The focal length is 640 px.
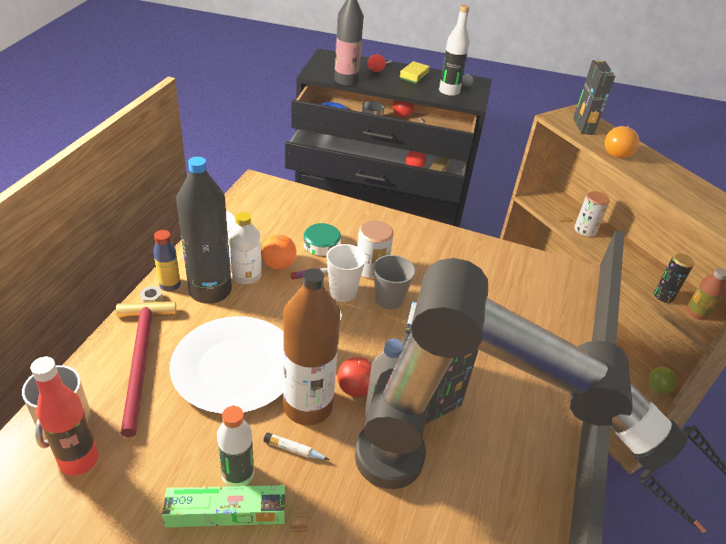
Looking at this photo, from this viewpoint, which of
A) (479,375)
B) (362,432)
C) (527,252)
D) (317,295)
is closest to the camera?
(317,295)

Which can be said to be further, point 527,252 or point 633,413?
point 527,252

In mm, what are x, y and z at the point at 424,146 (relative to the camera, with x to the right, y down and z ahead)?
(212, -433, 2208)

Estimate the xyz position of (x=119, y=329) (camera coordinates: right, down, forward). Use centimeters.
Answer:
(-47.0, 11.1, 123.7)

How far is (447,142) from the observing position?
218.0 centimetres

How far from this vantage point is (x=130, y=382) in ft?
3.667

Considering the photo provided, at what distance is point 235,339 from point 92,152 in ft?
1.749

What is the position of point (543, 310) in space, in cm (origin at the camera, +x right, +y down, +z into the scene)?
(38.6, 8.2, 137.6)

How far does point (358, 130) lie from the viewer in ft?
7.308

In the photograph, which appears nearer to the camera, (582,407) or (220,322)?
(582,407)

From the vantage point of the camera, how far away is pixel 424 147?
2211mm

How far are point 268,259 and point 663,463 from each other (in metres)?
0.827

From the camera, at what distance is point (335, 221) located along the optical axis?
1.547 m

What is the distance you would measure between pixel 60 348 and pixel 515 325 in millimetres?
1097

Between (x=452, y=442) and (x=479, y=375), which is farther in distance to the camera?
(x=479, y=375)

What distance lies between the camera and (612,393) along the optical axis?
36.44 inches

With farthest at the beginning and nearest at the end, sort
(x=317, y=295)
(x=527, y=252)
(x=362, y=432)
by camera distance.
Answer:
(x=527, y=252), (x=362, y=432), (x=317, y=295)

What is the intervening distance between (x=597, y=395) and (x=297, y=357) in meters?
0.450

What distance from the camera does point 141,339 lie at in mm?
1190

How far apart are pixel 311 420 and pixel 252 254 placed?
15.12 inches

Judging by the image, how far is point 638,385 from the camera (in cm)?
183.0

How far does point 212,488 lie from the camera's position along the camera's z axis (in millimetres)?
968

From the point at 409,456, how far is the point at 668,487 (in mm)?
1272
